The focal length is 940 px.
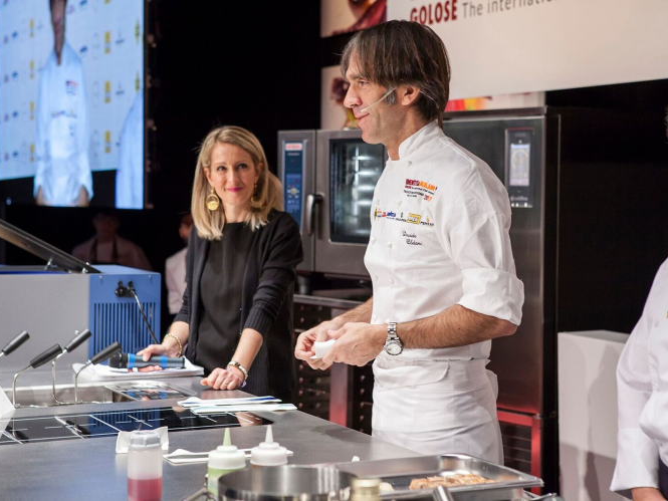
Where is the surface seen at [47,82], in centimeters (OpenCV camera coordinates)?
(-183, -107, 597)

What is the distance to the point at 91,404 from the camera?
2.19m

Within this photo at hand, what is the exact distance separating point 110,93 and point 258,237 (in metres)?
2.54

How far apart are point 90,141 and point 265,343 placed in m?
2.98

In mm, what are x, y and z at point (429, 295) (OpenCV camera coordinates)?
(198, 94, 1951)

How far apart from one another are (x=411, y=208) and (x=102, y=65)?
139 inches

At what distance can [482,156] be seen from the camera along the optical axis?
11.0ft

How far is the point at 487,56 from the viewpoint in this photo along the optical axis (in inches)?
128

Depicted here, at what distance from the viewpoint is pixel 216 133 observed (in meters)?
2.89

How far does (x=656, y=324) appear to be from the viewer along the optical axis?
201 cm

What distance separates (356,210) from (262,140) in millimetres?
1492

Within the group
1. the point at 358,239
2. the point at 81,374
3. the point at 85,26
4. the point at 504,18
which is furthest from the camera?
the point at 85,26

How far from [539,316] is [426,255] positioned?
135 cm

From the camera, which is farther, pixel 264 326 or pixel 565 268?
pixel 565 268

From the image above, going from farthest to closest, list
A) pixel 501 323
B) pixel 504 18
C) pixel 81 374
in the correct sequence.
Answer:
pixel 504 18
pixel 81 374
pixel 501 323

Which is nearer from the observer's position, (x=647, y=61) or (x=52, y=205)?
(x=647, y=61)

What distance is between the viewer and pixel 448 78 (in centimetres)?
207

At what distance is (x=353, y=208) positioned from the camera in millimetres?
3949

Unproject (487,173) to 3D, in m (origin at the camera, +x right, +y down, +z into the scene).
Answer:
(0.32, -0.16, 1.94)

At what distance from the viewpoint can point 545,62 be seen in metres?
3.05

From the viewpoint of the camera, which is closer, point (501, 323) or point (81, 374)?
point (501, 323)

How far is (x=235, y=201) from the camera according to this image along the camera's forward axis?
2819mm

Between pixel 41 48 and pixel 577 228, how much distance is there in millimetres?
4079
